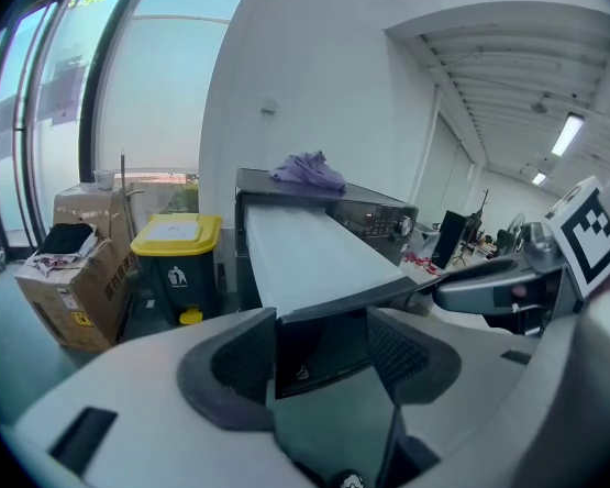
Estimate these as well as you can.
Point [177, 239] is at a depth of 58.6 cm.
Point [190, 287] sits 70.7 cm from the camera.
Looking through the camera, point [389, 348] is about 6.8 cm away.
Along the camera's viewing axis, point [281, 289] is 12.6 cm out.
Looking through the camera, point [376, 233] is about 43.1 cm away.
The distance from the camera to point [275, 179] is 46.1 cm.
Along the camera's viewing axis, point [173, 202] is 107.9 cm out.
